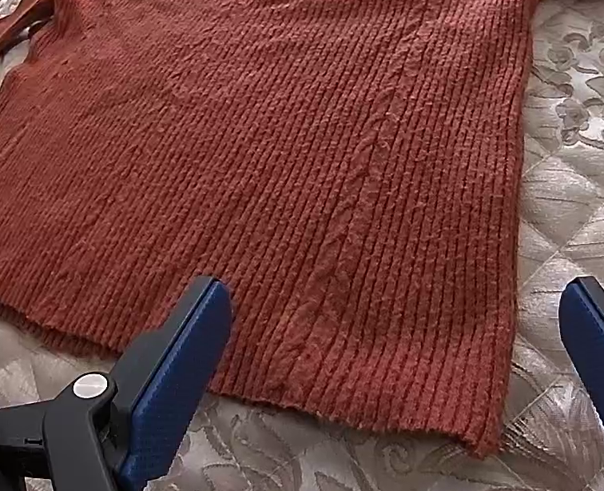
Now determine: pixel column 582, row 297 or pixel column 505, row 52, which is farther from the camera?
Answer: Pixel column 505, row 52
Now determine: pixel column 229, row 89 or pixel column 21, row 360, which is farther from the camera?
Answer: Pixel column 229, row 89
Now determine: pixel column 554, row 448 or pixel column 118, row 256, which is farther from the camera?
Answer: Pixel column 118, row 256
What is the depth value of pixel column 389, row 65 (centimetres)?
Answer: 19.0 cm
What's the spatial distance between pixel column 505, row 52 and pixel column 229, row 89 (centimetres)?
Answer: 12.0 cm
